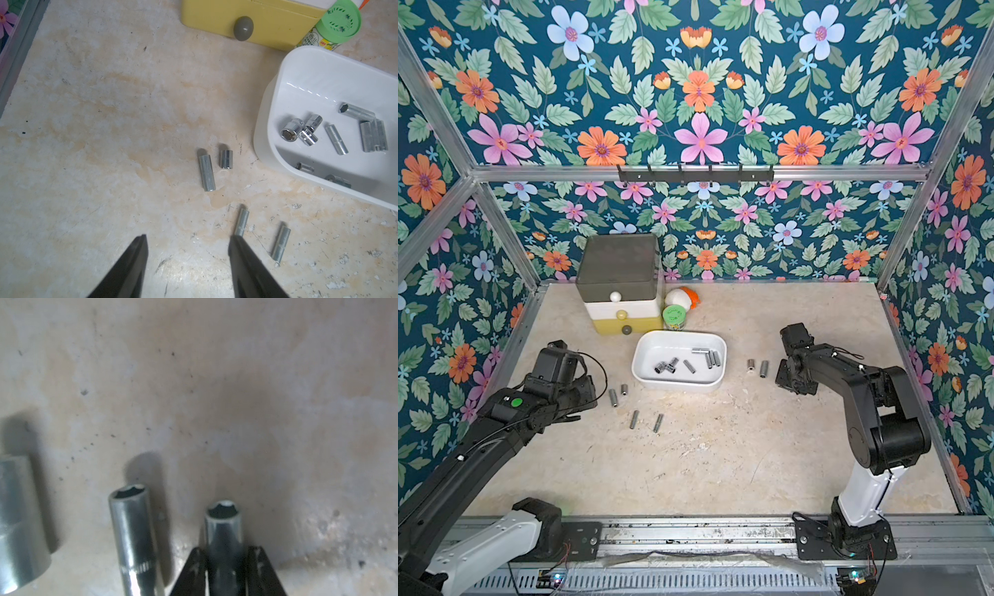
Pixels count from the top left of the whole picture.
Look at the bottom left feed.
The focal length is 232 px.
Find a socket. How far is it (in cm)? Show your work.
Pixel: (224, 530)
Opposite edges: (208, 571), (243, 568)
Size in pixels = sqrt((243 - 208)**2 + (571 - 568)**2) = 35 px
Real size ~ 1.3 cm
Depth = focal length * real size / size in pixels = 232 * 1.3 / 35 = 8.6 cm
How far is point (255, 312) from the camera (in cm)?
8.5
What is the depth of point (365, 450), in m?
0.09
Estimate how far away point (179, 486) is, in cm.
9.6
